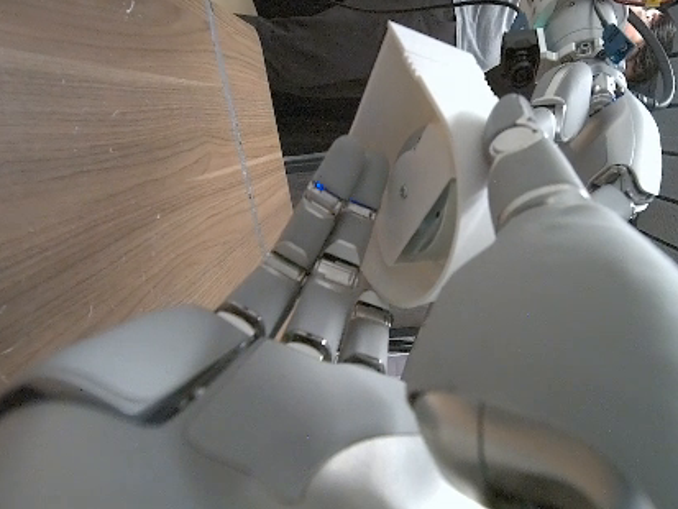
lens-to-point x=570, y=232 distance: 58 mm
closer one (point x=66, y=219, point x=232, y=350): point x=232, y=350
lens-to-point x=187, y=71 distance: 532 mm
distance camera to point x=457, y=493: 54 mm
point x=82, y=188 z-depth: 341 mm
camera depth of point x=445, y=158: 117 mm
